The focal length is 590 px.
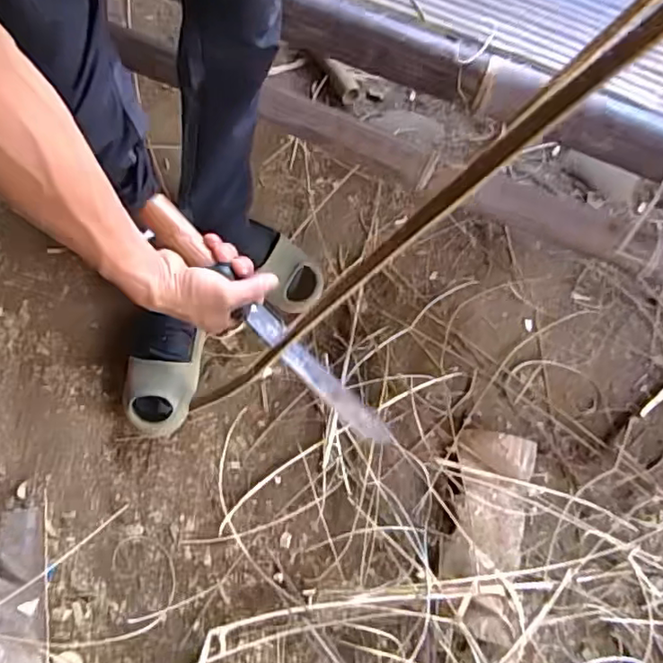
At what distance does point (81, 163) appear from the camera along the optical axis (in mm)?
416

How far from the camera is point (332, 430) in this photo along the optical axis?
925 mm

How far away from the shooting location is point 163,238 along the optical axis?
1.741 ft

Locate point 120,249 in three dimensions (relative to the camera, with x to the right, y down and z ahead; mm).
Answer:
(-169, -65, 457)

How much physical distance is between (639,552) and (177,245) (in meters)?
0.798

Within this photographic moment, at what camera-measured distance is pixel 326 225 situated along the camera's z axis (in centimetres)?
110.2

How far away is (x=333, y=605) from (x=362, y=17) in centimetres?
79.6

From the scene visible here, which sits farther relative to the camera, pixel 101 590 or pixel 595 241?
pixel 595 241

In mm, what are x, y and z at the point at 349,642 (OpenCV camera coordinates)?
(23, 437, 802)

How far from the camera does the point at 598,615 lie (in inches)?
33.60

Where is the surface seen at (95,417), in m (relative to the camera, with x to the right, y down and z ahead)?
(-0.378, 0.138, 0.898)

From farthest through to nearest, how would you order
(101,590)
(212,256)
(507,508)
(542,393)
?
(542,393) → (507,508) → (101,590) → (212,256)

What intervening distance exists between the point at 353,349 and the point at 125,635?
0.551m

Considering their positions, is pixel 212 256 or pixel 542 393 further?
pixel 542 393

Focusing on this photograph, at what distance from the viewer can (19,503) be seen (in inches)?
32.68

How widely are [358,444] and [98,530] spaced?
16.31 inches

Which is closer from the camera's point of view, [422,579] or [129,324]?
[422,579]

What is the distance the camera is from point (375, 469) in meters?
0.898

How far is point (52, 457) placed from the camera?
2.815 ft

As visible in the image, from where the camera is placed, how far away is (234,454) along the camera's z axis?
0.905 metres

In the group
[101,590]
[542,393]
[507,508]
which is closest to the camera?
[101,590]

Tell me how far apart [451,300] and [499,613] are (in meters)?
0.497

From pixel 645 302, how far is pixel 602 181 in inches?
9.81
